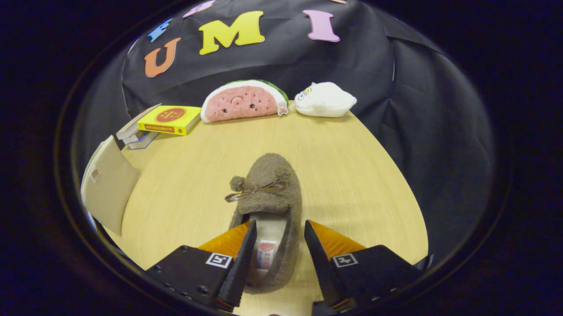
### Check: the table at (352, 175) nearer than 20 cm to camera? Reply YES or NO.
NO

### how much deeper in the frame is pixel (369, 90) than pixel (343, 221)
I need it in cm. Reply in plain English.
My estimate is 45.0 cm.

### Figure out whether pixel (191, 161) or pixel (246, 117) is nearer the camera. Reply in plain English.
It's pixel (191, 161).

